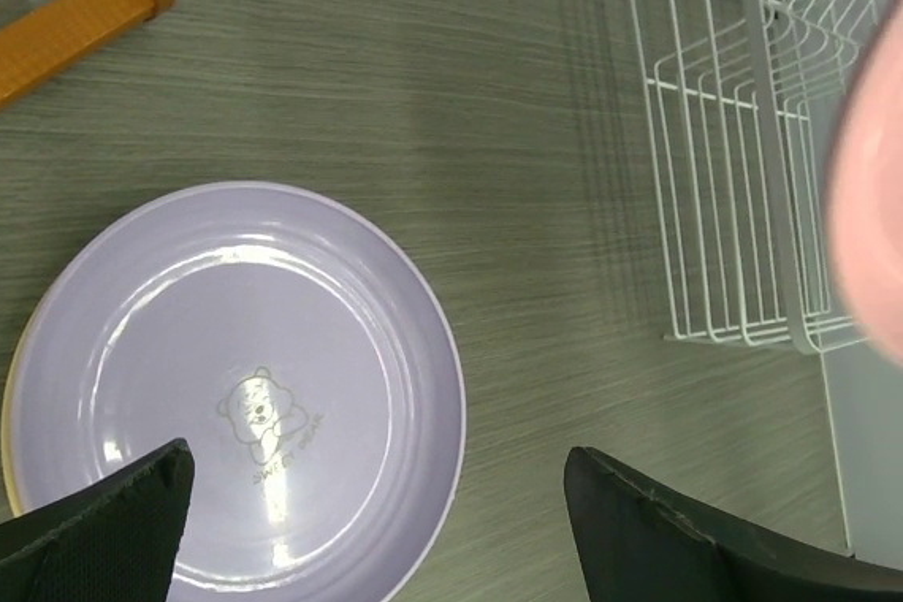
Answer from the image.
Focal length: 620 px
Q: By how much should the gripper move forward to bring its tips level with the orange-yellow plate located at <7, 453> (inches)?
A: 1.2 inches
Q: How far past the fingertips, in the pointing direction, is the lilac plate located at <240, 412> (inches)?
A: 3.2 inches
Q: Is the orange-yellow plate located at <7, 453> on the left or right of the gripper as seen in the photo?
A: left
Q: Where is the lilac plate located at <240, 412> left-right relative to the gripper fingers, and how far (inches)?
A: left 2.5 inches
